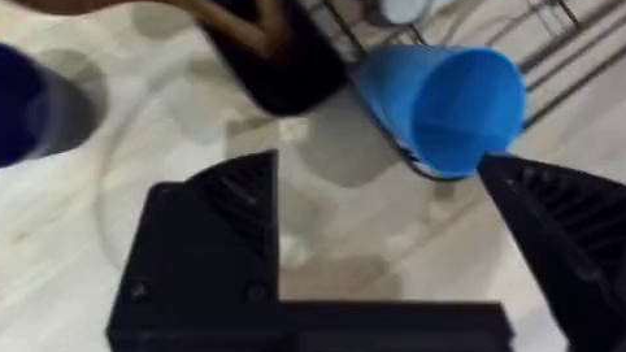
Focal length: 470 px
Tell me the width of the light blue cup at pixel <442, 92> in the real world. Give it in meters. It measures about 0.092 meters.
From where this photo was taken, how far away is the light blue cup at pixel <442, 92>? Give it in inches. About 13.6 inches.
